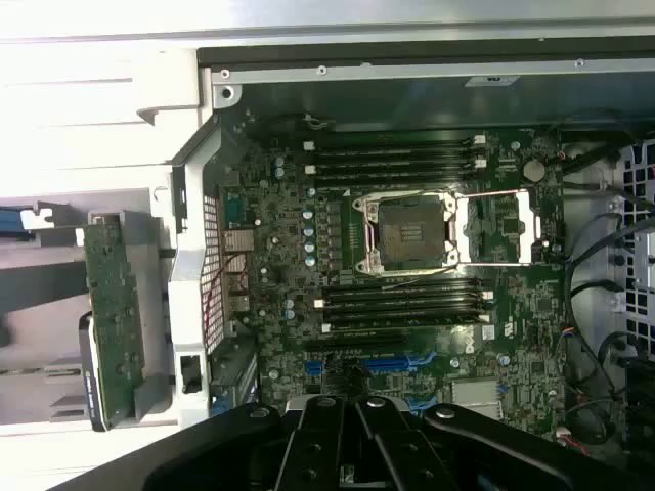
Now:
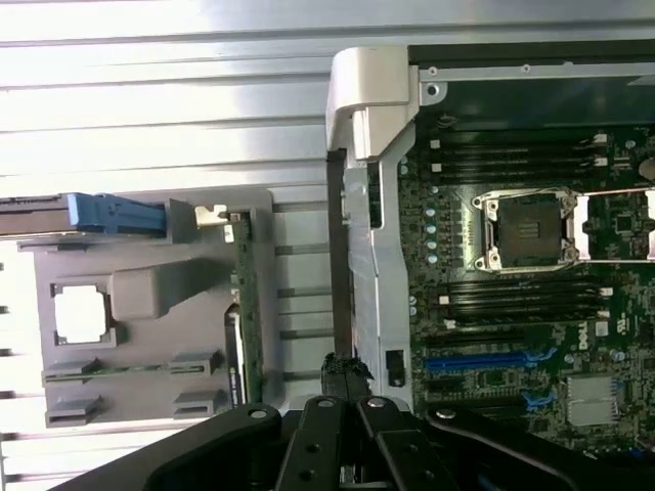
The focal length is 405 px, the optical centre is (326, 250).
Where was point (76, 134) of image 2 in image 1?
out of view
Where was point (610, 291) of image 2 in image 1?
[490, 294]
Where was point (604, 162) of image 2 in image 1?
[483, 163]
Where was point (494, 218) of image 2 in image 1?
[375, 220]
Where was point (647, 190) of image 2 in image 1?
[518, 192]
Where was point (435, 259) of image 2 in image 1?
[313, 262]
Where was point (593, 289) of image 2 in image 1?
[475, 293]
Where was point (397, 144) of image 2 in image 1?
[203, 148]
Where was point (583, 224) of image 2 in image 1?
[465, 227]
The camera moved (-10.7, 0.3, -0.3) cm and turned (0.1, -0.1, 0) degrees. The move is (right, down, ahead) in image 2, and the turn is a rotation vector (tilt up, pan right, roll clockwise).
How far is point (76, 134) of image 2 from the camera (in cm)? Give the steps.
Same point in image 1: out of view, so can't triangulate
Depth ≈ 36.9 cm
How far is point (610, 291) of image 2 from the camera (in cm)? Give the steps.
Same point in image 1: (490, 294)
Lens distortion: small
Without the rotation = (490, 294) rotated by (-0.1, 0.1, 0) degrees = (491, 295)
Parallax in x = 491 - 610 = -119 px
Pixels from centre = 491 - 326 = 165 px
Depth = (focal length · move right - pixels from centre · move ahead) / parallax = (405 · (-10.7) - 165 · (-0.3)) / (-119) = (-4333.5 - (-49.5)) / (-119) = -4284 / (-119) = 36.0 cm
